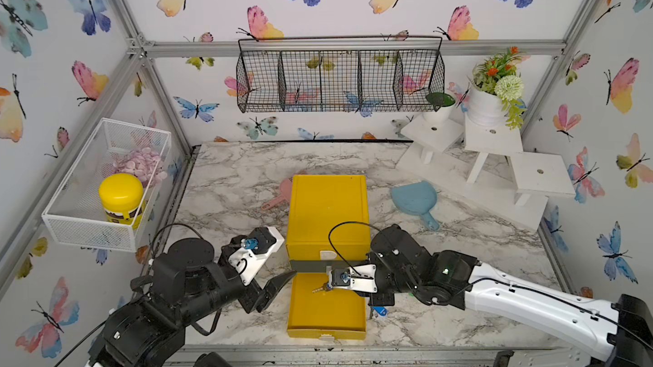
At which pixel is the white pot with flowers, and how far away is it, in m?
(495, 97), 0.867 m
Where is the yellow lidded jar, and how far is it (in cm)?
(120, 195), 64.4 cm
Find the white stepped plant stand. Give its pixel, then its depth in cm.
(536, 176), 95.1 cm
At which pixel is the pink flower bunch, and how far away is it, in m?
(145, 163), 0.704 m
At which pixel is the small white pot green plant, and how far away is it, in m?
(441, 104), 1.028 m
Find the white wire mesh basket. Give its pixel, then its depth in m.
(106, 200), 0.643 m
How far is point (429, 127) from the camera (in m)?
1.07
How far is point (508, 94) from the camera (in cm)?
83.8
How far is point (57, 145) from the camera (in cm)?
71.1
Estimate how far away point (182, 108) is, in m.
1.13
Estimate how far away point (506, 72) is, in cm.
87.6
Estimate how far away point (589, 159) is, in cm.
90.7
